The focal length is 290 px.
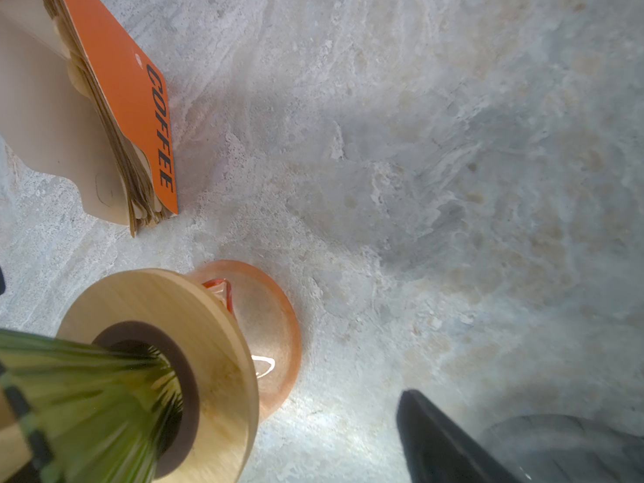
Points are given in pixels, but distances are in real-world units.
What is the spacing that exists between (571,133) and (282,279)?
0.182 m

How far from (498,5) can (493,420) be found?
0.744 feet

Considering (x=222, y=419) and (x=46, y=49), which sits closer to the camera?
(x=222, y=419)

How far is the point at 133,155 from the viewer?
6.15 inches

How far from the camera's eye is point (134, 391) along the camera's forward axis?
8.5 centimetres

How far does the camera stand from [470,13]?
0.199 metres

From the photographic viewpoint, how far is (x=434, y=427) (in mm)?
85

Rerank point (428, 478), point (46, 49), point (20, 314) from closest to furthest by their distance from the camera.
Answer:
1. point (428, 478)
2. point (46, 49)
3. point (20, 314)

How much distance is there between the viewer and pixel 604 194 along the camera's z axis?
0.190 metres

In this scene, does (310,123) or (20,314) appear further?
(20,314)

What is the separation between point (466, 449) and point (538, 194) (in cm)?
16.1

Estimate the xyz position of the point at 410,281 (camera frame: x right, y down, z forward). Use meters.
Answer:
(0.052, 0.023, 0.198)

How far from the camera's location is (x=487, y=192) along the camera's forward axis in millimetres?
195

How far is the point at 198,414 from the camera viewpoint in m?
0.106

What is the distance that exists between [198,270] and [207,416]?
0.126 meters

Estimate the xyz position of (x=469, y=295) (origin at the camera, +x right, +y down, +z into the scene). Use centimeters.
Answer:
(8.4, 3.0, 19.4)

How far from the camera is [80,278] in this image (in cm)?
22.7

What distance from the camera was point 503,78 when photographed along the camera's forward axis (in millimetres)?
196

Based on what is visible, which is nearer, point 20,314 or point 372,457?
point 372,457

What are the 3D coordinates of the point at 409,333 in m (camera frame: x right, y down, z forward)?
(0.051, 0.054, 0.197)

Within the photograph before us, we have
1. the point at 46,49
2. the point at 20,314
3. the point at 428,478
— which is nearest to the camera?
the point at 428,478

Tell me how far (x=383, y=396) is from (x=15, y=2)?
29.7 centimetres

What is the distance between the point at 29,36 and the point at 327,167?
0.650 ft
